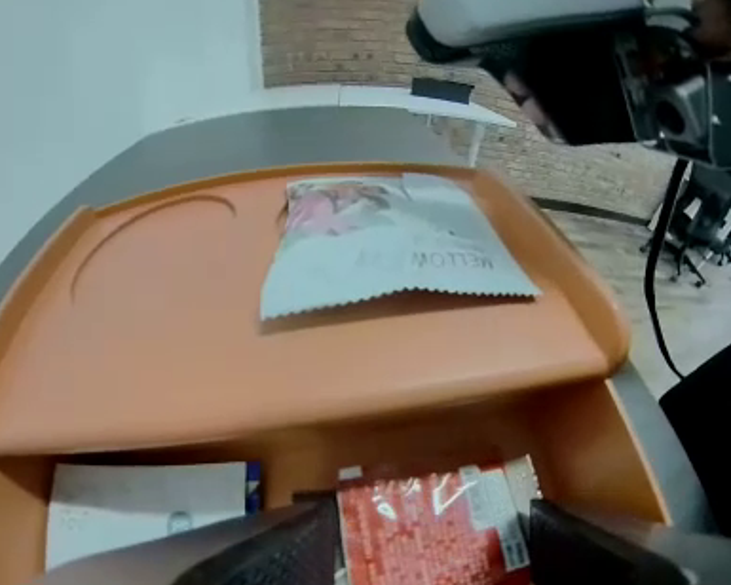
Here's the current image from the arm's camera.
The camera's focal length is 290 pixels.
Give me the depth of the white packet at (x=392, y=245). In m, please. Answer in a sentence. The depth is 0.090 m.
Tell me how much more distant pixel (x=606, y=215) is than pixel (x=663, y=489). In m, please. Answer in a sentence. It's 1.839 m farther away.
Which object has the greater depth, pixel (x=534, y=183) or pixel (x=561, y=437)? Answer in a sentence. I'd go with pixel (x=534, y=183).
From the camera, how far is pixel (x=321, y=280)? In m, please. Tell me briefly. Estimated at 0.080 m.
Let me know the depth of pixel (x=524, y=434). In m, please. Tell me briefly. 0.102 m from the camera.
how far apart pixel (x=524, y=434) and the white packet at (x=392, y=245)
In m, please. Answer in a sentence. The distance is about 0.097 m.
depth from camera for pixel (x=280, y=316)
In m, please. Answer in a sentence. Its depth is about 0.081 m.
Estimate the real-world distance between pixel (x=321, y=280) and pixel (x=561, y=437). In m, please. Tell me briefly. ~0.103 m
